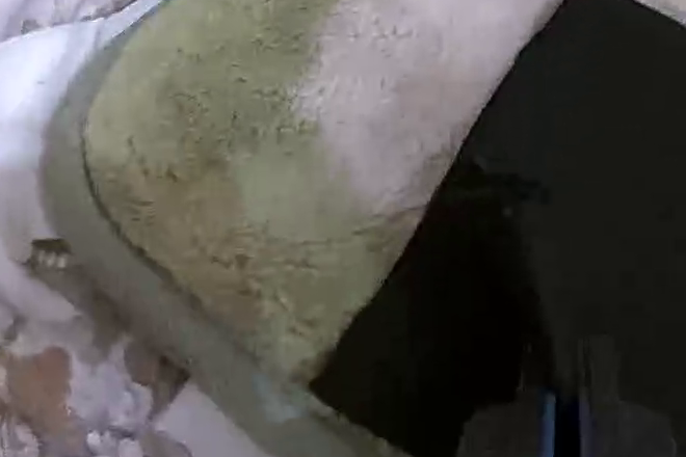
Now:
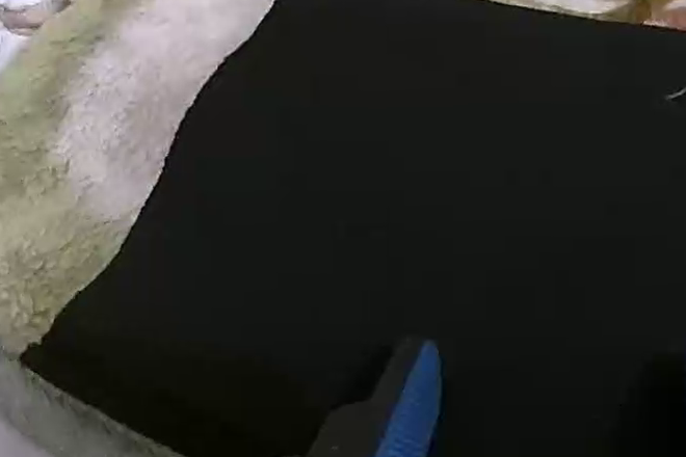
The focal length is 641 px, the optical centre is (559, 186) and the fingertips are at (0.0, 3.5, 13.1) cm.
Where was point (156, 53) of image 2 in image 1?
[431, 19]
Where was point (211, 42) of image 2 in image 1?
[489, 26]
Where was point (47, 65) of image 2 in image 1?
out of view
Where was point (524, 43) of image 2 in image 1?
out of view
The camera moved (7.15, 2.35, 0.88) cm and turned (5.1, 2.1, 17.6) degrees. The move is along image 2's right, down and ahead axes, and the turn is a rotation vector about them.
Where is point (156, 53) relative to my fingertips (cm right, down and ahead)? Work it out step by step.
In image 1: (431, 19)
Lens distortion: too large to triangulate
Depth ≈ 17.0 cm
Right of the camera ≈ -12.7 cm
Down from the camera ≈ -4.2 cm
From the fingertips = (right, down, depth) - fingertips = (-12.7, -4.2, 17.0) - (0.0, 3.5, 13.1) = (-12.7, -7.7, 3.9) cm
Would closing now pinch that exact spot? no
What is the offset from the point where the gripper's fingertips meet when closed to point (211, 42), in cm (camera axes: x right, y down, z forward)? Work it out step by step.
In image 1: (489, 26)
Lens distortion: too large to triangulate
Depth ≈ 17.8 cm
Right of the camera ≈ -11.0 cm
Down from the camera ≈ -4.6 cm
From the fingertips = (right, down, depth) - fingertips = (-11.0, -4.6, 17.8) - (0.0, 3.5, 13.1) = (-11.0, -8.1, 4.7) cm
Would closing now pinch that exact spot? no
